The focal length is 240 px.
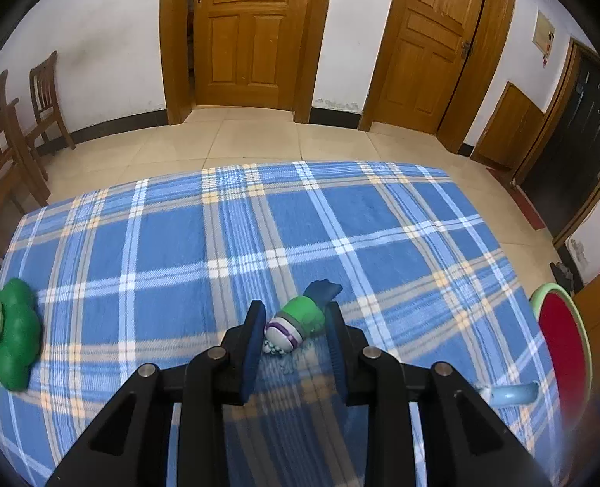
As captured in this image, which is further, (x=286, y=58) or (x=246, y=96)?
(x=246, y=96)

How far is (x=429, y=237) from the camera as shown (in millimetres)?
183

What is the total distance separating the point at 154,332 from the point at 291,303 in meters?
0.083

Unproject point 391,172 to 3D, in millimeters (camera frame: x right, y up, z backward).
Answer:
(99, 77, -236)

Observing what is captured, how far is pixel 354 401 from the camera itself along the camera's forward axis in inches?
2.56

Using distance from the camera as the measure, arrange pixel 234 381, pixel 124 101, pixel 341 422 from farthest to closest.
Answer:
pixel 124 101 > pixel 341 422 > pixel 234 381

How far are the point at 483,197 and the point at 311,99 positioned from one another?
138.0cm

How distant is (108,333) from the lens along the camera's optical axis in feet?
0.342

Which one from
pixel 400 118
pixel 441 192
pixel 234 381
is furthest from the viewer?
pixel 400 118

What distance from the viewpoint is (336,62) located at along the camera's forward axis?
1128 millimetres

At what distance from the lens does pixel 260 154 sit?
1.190m

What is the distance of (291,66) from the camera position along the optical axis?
129.8cm

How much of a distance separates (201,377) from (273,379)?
5.8 cm

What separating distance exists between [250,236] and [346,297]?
0.076 metres

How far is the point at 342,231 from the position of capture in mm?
175

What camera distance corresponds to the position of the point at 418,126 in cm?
173.7

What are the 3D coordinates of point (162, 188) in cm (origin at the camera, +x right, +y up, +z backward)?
(-12.2, 5.0, -18.2)

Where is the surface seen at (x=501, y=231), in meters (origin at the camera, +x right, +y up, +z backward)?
(1.299, 0.081, -1.124)

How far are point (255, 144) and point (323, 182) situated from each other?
46.89 inches

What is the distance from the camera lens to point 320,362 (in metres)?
0.117

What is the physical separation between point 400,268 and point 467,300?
6.5cm

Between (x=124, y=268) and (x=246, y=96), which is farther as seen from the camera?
(x=246, y=96)

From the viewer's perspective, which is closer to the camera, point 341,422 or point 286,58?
point 341,422
